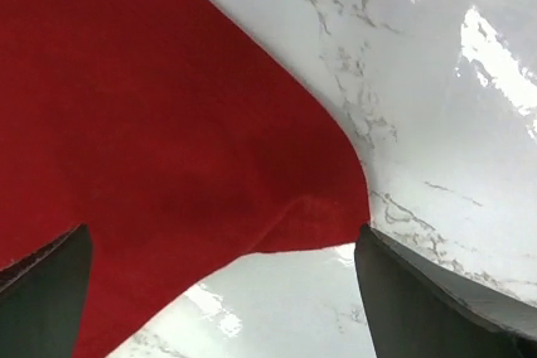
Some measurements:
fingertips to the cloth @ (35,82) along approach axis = 2.8 inches.
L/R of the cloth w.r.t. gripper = Left.
